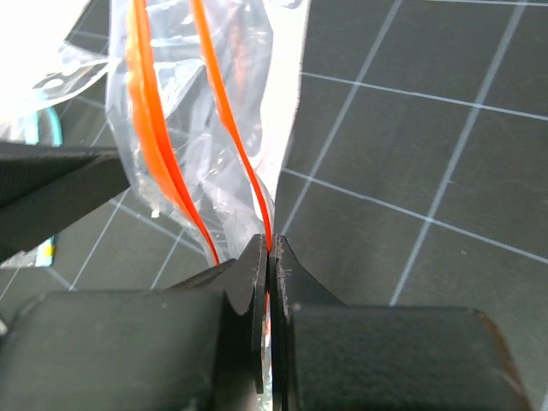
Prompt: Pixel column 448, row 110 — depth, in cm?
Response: about 28.7 centimeters

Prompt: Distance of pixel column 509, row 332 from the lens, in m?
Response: about 0.032 meters

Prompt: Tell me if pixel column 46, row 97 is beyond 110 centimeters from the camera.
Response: no

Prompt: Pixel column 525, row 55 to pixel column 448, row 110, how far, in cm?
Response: about 7.5 centimeters

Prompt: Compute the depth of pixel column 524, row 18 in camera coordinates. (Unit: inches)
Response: about 11.3 inches

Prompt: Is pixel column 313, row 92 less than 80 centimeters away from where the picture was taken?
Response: yes

